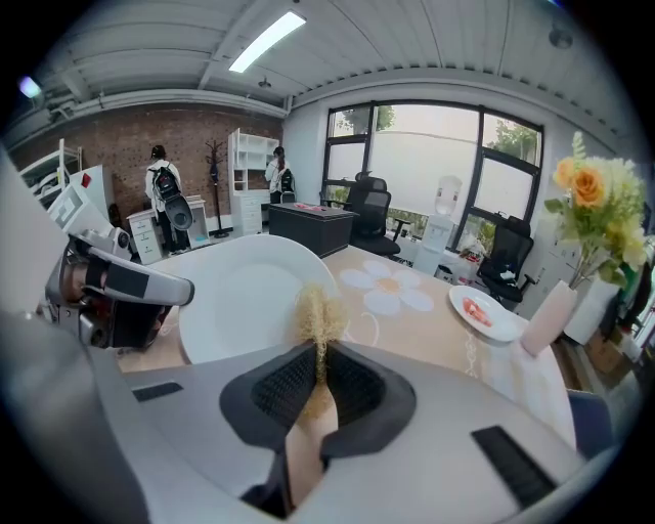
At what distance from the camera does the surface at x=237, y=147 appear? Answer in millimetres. Close to 2113 millimetres.
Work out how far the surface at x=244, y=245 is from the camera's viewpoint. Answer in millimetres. It's roughly 147 millimetres from the lens.
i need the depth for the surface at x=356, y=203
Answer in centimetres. Looks like 187.4 centimetres.
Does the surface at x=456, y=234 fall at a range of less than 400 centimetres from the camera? yes
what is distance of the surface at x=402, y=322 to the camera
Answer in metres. Depth: 0.192 metres.
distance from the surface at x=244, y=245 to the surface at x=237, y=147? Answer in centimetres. Straight line: 316.1 centimetres.
